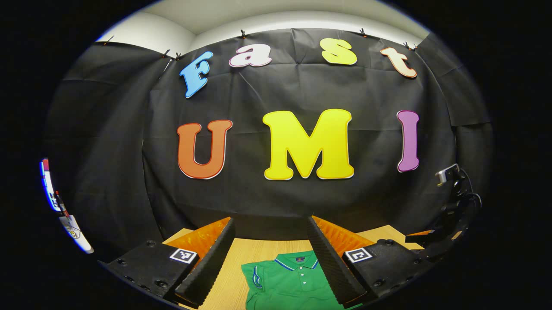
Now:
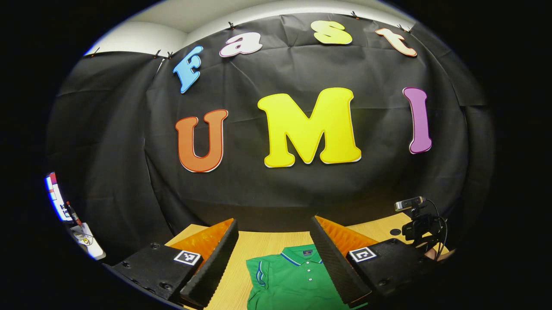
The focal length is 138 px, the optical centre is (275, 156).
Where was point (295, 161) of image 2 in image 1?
[293, 175]
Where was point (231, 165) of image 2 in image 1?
[231, 174]
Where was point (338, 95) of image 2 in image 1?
[338, 116]
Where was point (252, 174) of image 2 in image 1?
[251, 184]
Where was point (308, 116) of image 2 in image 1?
[308, 134]
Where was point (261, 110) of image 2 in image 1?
[265, 125]
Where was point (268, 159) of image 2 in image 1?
[267, 172]
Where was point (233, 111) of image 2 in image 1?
[238, 123]
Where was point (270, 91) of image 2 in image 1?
[275, 107]
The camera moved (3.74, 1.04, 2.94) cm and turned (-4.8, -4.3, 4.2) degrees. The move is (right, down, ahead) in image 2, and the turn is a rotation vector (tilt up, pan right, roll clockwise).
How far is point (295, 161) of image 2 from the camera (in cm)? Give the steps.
Match in image 1: (293, 175)
Lens distortion: small
With the camera's turn undone = (293, 175) rotated by (4.8, 4.3, -4.2) degrees = (304, 162)
Disparity in x = 304 - 295 = 9 px, too small to triangulate
Depth ≈ 44.2 cm
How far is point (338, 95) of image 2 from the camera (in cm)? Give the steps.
Match in image 1: (338, 116)
Lens distortion: too large to triangulate
Depth ≈ 38.6 cm
